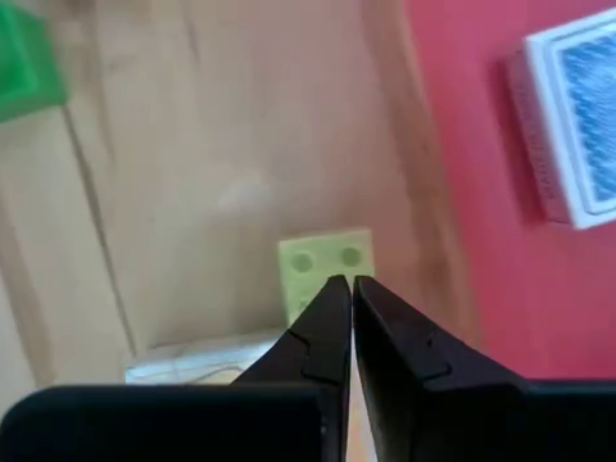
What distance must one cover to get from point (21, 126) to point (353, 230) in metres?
0.134

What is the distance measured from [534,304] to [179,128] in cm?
15.3

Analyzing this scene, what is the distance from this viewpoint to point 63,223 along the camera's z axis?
0.544 feet

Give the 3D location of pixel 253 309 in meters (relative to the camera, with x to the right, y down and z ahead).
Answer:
(-0.021, 0.031, 0.165)

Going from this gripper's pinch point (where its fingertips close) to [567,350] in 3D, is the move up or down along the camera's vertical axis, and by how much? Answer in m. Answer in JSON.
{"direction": "down", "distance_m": 0.029}

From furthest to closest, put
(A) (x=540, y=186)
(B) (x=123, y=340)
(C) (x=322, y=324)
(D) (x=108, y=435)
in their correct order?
1. (B) (x=123, y=340)
2. (A) (x=540, y=186)
3. (C) (x=322, y=324)
4. (D) (x=108, y=435)

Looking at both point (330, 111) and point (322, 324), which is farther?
point (330, 111)

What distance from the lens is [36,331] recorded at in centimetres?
17.1

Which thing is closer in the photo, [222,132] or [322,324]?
[322,324]

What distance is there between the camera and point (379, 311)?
0.083m

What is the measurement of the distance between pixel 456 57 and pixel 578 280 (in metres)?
0.097

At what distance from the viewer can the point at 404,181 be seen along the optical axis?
157mm

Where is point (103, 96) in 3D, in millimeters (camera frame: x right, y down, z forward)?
(-78, -51, 160)

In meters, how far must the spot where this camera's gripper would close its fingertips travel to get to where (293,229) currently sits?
0.059

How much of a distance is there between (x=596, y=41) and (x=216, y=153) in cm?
13.3

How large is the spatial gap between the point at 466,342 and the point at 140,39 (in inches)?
6.70

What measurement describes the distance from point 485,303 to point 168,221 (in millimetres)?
127

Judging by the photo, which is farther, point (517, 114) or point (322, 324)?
point (517, 114)

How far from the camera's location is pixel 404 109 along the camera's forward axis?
0.507 ft

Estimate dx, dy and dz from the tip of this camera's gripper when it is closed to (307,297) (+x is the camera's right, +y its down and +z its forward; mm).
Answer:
(-14, 4, 34)

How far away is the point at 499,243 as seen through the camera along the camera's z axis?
157mm

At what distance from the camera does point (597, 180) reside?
132 millimetres

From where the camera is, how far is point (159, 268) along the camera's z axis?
0.543 feet

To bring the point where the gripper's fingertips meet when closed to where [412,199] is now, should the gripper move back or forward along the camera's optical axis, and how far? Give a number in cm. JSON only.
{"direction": "forward", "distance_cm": 4.9}

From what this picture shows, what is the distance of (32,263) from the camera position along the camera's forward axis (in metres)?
0.168

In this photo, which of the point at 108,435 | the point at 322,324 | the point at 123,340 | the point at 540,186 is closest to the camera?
the point at 108,435

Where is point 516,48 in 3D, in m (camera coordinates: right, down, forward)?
(0.076, -0.067, 0.150)
